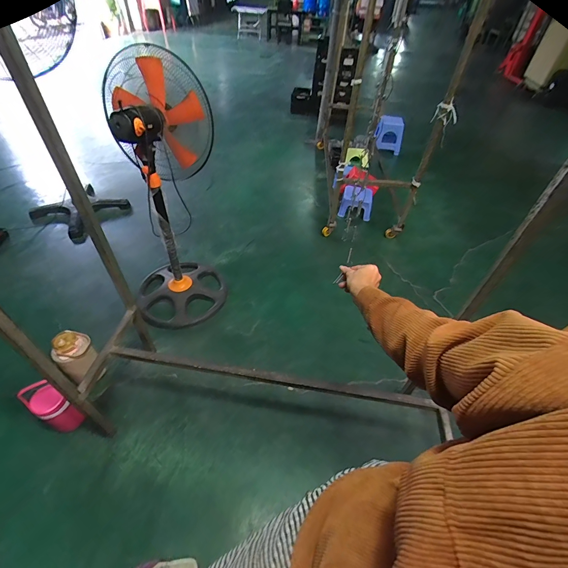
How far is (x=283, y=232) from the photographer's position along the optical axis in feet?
7.51

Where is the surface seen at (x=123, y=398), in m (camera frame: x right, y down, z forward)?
(-0.679, 0.484, 1.308)

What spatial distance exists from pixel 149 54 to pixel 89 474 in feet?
5.01

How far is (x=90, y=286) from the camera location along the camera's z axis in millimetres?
1767

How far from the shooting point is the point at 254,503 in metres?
1.07

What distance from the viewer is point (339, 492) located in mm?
444

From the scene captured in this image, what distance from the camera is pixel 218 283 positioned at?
1809mm

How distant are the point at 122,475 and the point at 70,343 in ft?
1.73

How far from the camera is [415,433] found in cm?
124.6

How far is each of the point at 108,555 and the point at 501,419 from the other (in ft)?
4.26

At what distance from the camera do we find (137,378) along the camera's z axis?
4.491 feet

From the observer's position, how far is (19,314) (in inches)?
60.49

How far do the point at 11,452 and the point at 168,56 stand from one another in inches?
61.78

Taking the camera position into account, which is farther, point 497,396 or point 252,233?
point 252,233

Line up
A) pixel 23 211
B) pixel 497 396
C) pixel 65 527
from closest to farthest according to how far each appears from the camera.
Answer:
pixel 497 396 < pixel 65 527 < pixel 23 211

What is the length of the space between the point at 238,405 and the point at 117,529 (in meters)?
0.56

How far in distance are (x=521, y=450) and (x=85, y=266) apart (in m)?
2.17

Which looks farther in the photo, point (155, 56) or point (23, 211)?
point (23, 211)

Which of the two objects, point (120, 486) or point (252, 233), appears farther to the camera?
point (252, 233)

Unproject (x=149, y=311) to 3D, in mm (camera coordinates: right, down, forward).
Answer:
(-706, 143, 1627)

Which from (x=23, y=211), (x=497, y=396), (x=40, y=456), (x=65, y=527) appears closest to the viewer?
(x=497, y=396)

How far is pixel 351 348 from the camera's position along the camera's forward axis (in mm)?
1440

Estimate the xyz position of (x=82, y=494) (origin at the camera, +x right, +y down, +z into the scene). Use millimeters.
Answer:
(-697, 725, 1069)
